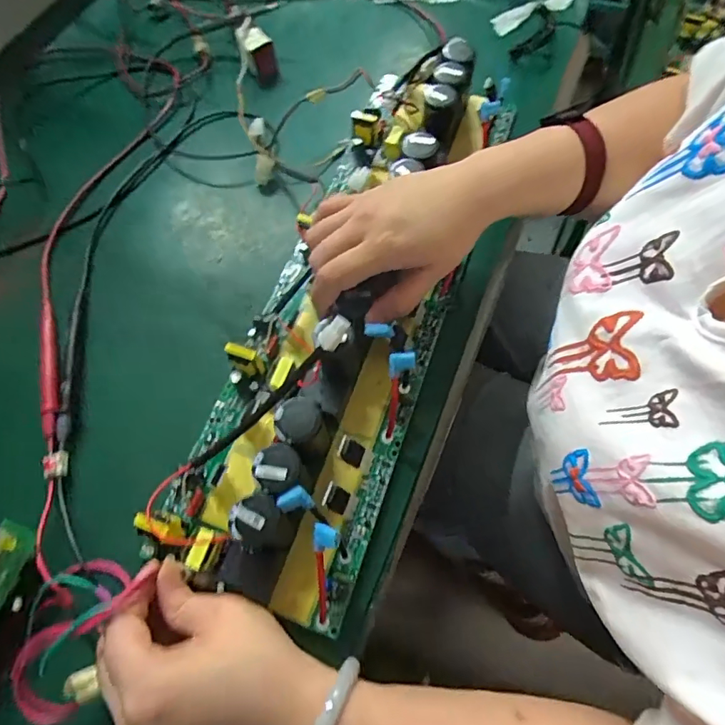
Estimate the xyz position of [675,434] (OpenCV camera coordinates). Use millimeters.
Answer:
(141, 32, 213)

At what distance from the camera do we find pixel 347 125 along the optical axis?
0.509 metres

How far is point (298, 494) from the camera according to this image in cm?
28.1

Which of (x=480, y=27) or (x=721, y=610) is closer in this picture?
(x=721, y=610)

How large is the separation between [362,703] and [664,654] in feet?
0.493

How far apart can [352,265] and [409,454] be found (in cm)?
14.1

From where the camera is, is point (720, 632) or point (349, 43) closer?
point (720, 632)

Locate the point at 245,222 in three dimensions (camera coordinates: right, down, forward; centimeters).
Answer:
(-10.6, -12.7, 43.4)

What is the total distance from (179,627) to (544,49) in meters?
0.601

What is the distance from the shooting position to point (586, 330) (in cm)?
27.6

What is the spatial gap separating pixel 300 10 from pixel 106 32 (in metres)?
0.209

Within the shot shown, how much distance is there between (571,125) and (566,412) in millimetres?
219

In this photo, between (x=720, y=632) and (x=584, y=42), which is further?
(x=584, y=42)

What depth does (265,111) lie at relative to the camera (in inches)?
20.18

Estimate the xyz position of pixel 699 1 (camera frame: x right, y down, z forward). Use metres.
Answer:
(0.493, -0.528, 0.677)

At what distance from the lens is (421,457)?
34.8 cm

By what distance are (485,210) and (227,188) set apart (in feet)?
0.804

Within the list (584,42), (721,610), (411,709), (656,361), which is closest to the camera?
(721,610)

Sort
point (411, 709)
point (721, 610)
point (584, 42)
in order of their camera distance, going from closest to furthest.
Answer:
point (721, 610), point (411, 709), point (584, 42)

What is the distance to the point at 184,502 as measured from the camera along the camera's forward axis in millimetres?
331

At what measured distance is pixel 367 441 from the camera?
0.341m

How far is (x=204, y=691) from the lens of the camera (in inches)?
9.15

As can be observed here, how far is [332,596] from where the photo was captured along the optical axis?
304 millimetres
